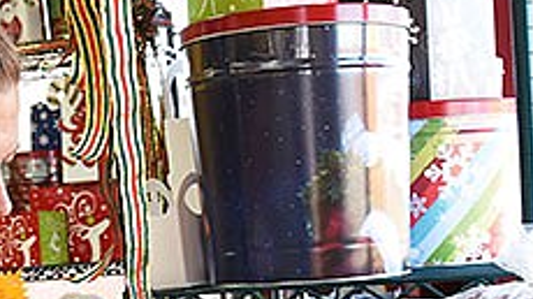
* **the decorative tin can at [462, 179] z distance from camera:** 2.88m
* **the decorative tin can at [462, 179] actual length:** 0.21m
